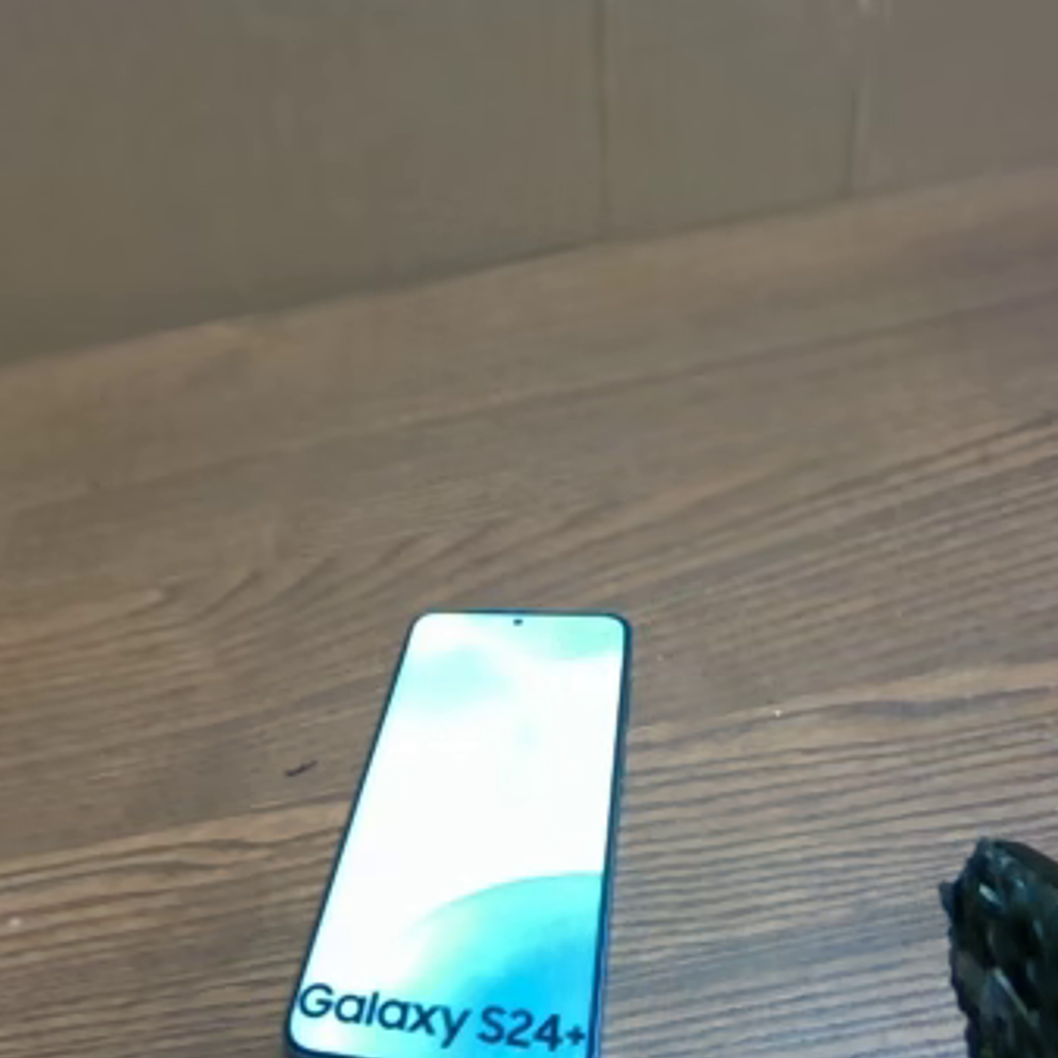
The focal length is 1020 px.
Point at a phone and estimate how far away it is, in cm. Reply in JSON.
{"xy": [446, 1003], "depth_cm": 24.1}
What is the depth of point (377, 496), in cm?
43.1
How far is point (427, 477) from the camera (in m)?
0.438
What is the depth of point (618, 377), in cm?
47.9
